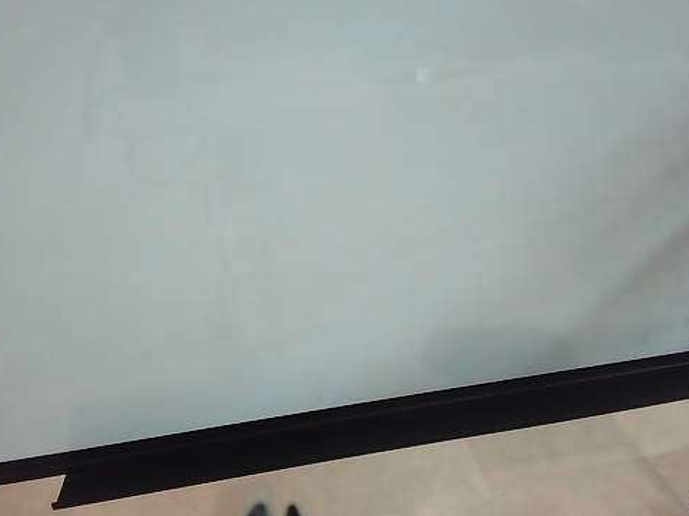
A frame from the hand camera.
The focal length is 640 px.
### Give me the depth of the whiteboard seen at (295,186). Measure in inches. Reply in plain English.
Relative to the camera, the whiteboard seen at (295,186) sits at a depth of 11.9 inches.

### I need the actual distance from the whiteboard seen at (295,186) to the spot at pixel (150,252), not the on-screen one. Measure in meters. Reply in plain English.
The direct distance between the whiteboard seen at (295,186) and the spot at pixel (150,252) works out to 0.076 meters.

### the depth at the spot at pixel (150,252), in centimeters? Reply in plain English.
Relative to the camera, the spot at pixel (150,252) sits at a depth of 30.7 centimeters.

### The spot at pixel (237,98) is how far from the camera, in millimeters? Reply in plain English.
The distance between the lens and the spot at pixel (237,98) is 277 millimeters.

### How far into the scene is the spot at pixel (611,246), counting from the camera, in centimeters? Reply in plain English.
The distance between the lens and the spot at pixel (611,246) is 35.7 centimeters.

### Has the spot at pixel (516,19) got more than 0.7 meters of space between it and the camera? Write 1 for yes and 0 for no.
0

